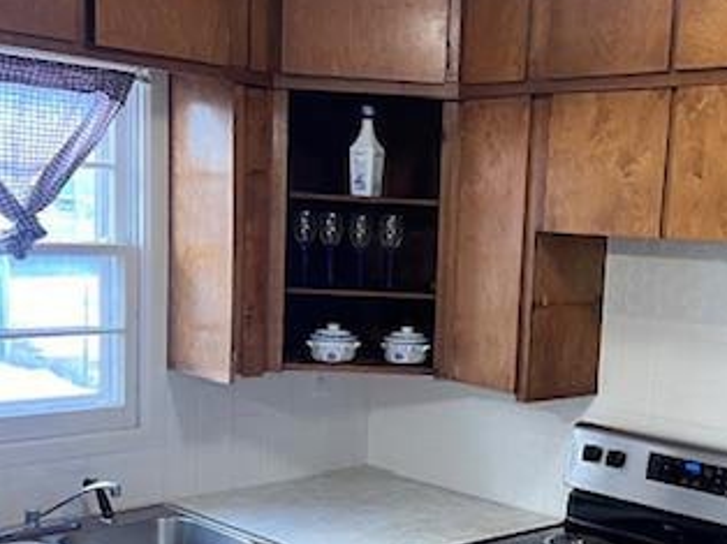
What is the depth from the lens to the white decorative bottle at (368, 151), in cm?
285.5
